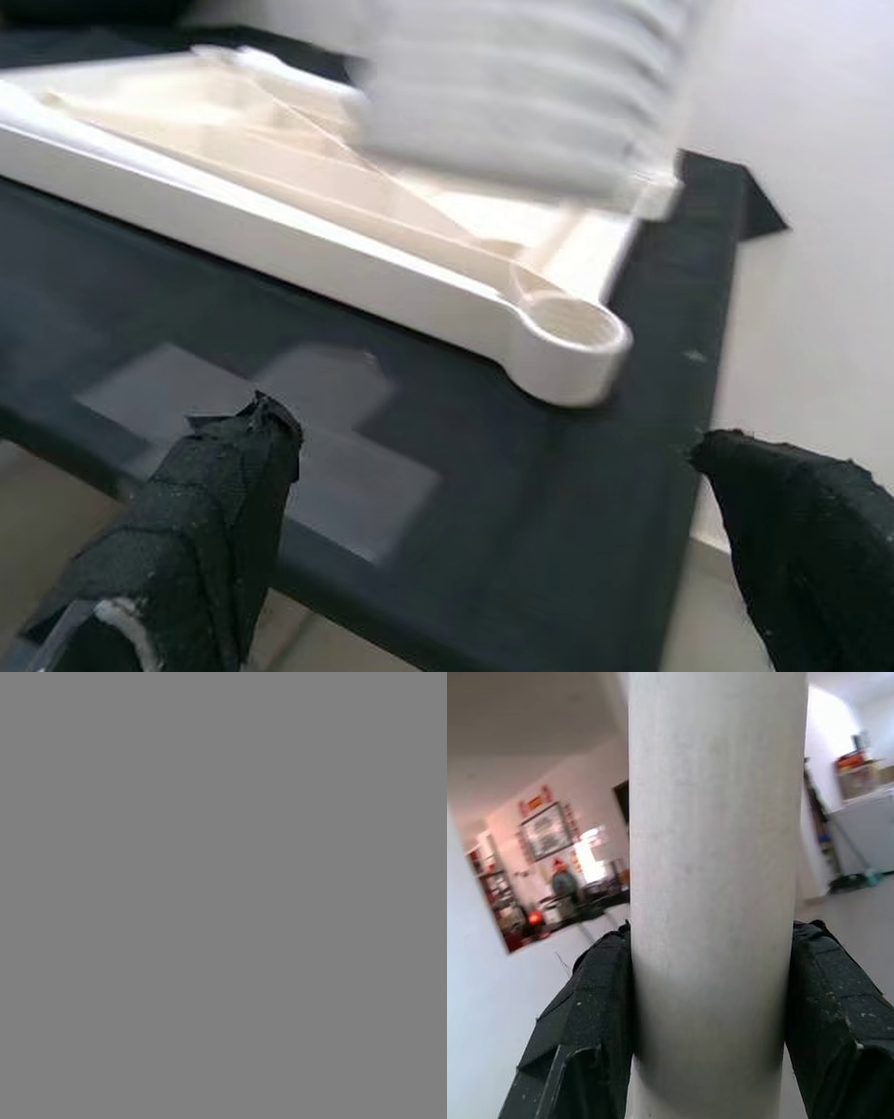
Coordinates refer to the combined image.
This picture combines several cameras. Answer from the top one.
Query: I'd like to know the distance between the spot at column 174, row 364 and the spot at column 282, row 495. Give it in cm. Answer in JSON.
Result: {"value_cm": 24.9}
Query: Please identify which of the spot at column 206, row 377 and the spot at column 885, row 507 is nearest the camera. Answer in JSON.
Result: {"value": "spot at column 885, row 507"}
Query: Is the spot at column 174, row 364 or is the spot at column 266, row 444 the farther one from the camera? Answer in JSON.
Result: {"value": "spot at column 174, row 364"}
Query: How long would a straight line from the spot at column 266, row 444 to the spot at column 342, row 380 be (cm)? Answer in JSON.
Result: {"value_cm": 23.6}
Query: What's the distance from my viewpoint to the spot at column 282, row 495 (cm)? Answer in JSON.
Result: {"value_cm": 9.3}
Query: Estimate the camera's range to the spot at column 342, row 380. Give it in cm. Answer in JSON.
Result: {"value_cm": 32.2}
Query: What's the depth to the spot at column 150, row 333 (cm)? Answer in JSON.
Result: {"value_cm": 33.7}
